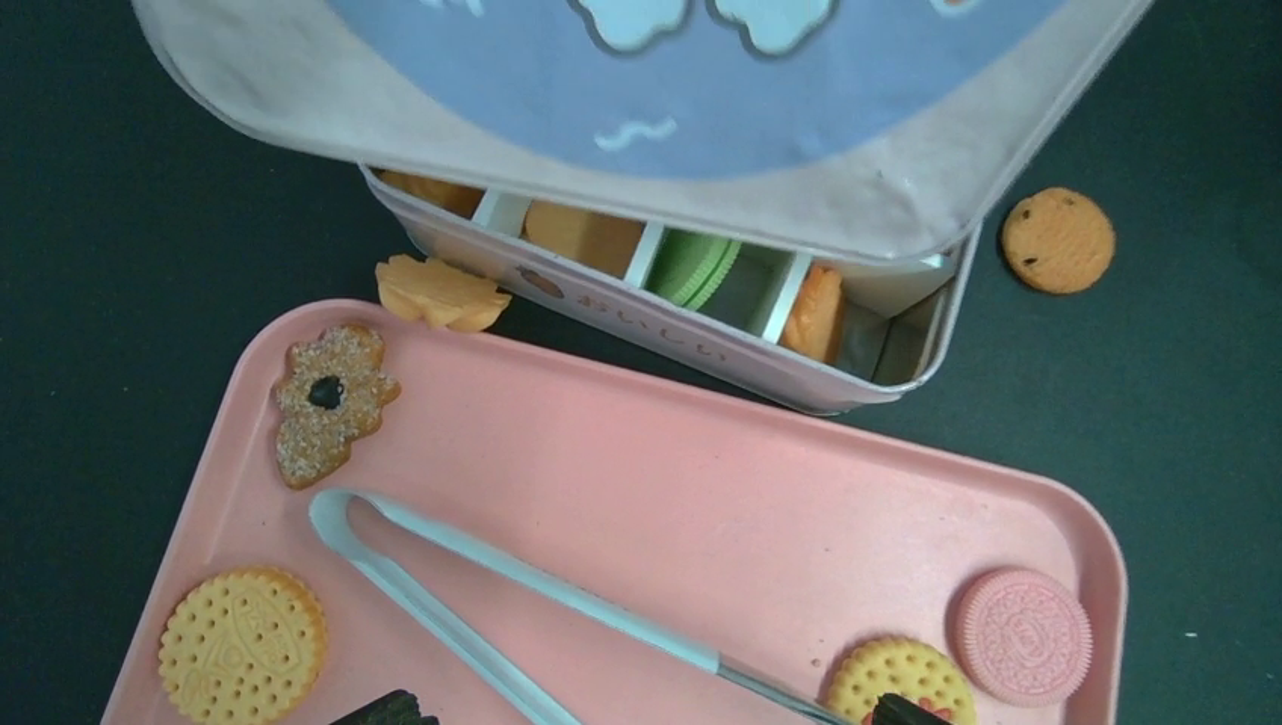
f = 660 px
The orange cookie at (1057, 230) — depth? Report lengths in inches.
9.8 in.
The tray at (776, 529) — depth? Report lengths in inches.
8.9 in.
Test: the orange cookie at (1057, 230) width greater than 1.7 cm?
Yes.
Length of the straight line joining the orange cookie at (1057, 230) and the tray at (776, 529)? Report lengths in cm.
15.7 cm.
